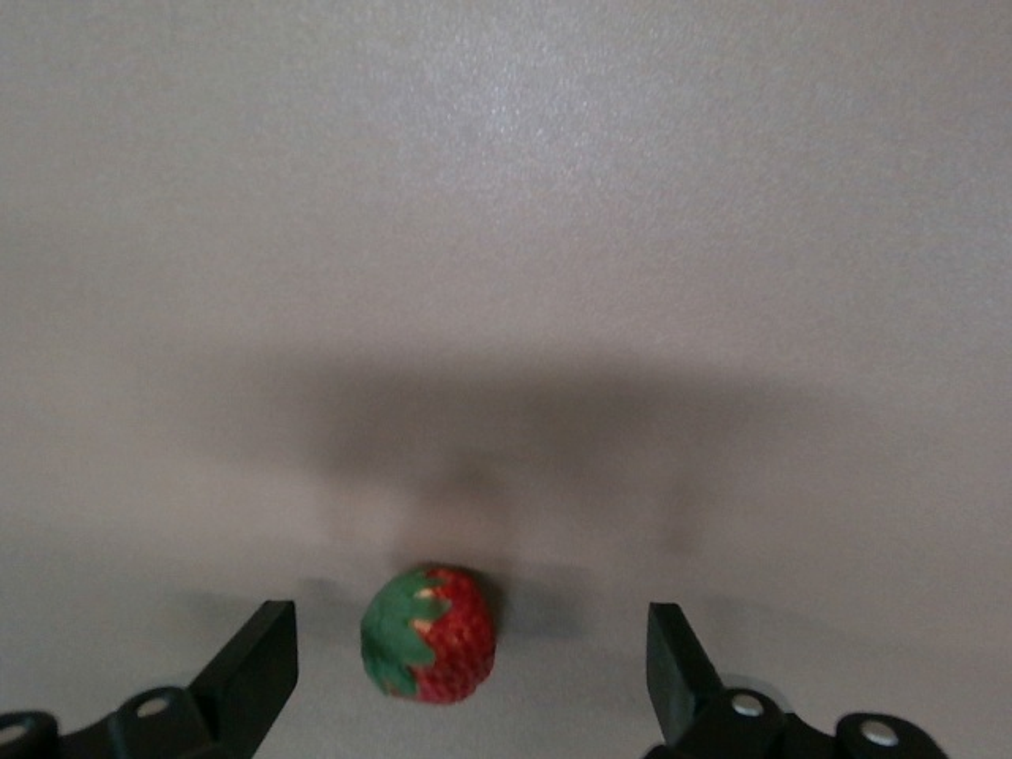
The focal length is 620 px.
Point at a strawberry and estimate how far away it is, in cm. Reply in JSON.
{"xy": [427, 625], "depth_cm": 14.0}
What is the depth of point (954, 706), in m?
0.161
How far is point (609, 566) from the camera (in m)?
0.156
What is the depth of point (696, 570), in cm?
15.5
